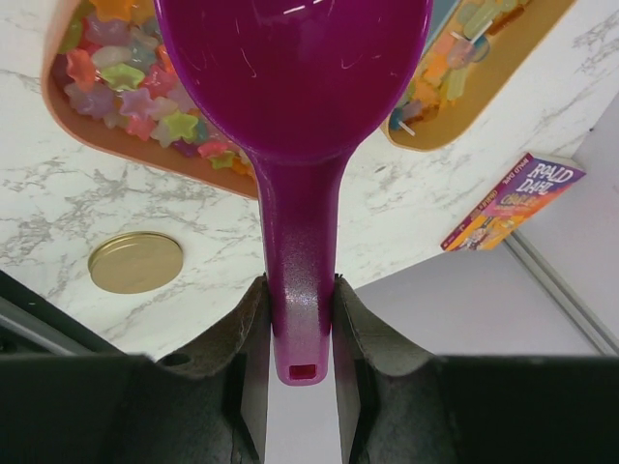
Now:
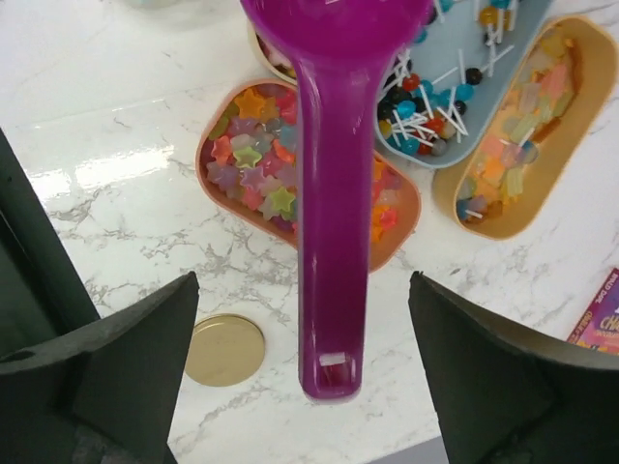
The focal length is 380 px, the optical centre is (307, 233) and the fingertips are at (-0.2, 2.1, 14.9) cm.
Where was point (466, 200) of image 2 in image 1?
[402, 107]
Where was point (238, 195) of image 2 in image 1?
[121, 123]
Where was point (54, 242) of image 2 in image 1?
out of view
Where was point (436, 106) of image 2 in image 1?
out of view
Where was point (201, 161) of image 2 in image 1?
[55, 84]
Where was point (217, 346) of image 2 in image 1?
[131, 263]
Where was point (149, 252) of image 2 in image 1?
[16, 185]
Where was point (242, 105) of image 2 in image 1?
[100, 4]
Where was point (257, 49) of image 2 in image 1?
out of view
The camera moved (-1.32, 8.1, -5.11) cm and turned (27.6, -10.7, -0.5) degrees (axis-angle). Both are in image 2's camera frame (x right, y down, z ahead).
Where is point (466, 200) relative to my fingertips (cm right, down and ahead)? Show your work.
Same point in image 1: (402, 107)
Lens distortion: small
With the camera's turn undone = (402, 107) rotated by (-27.6, 10.7, 0.5) degrees = (478, 295)
Disparity in y = 295 - 200 = 95 px
Pixels from centre = 295 - 233 = 62 px
Depth = (focal length * move down - pixels from centre * move ahead) / disparity = (380 * 8.1 - 62 * (-5.11)) / 95 = (3078 - (-316.82)) / 95 = 3394.82 / 95 = 35.7 cm
Right of the camera = (x - centre x) * depth / focal length = (466 - 307) * 35.7 / 380 = 14.9 cm
Down from the camera = (y - centre y) * depth / focal length = (200 - 233) * 35.7 / 380 = -3.1 cm
Offset = (right, down, depth) - fingertips = (14.9, -3.1, 35.7) - (-0.2, 2.1, 14.9) = (15.1, -5.2, 20.8) cm
Between the fingers? no
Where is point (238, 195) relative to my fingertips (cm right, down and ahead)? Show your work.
Same point in image 1: (121, 123)
Lens distortion: small
With the camera's turn undone = (121, 123) rotated by (-27.6, 10.7, 0.5) degrees = (206, 310)
Disparity in y = 310 - 195 = 115 px
Pixels from centre = 310 - 233 = 77 px
Depth = (focal length * move down - pixels from centre * move ahead) / disparity = (380 * 8.1 - 77 * (-5.11)) / 115 = (3078 - (-393.47)) / 115 = 3471.47 / 115 = 30.2 cm
Right of the camera = (x - centre x) * depth / focal length = (238 - 307) * 30.2 / 380 = -5.5 cm
Down from the camera = (y - centre y) * depth / focal length = (195 - 233) * 30.2 / 380 = -3.0 cm
Offset = (right, down, depth) - fingertips = (-5.5, -3.0, 30.2) - (-0.2, 2.1, 14.9) = (-5.3, -5.1, 15.3) cm
Between the fingers? no
